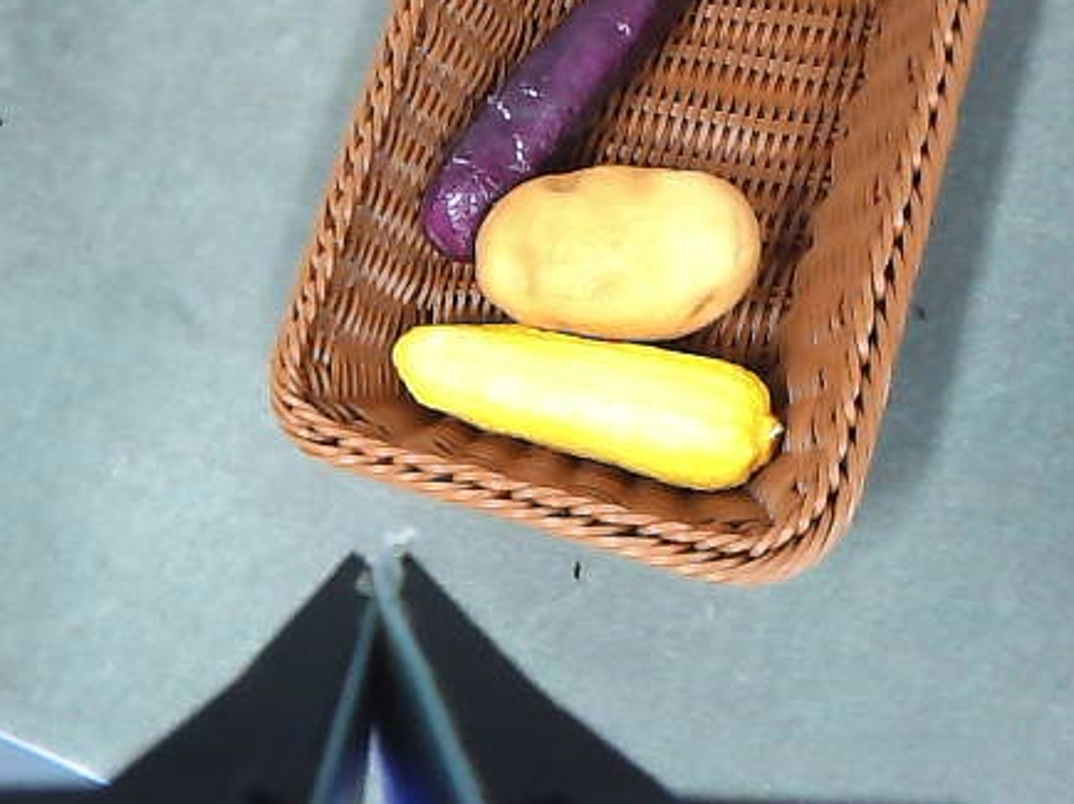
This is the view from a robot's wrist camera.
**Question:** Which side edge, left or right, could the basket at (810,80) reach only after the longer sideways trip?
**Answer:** left

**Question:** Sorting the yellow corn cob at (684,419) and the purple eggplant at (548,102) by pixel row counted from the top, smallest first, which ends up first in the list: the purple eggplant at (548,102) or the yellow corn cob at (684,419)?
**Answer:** the purple eggplant

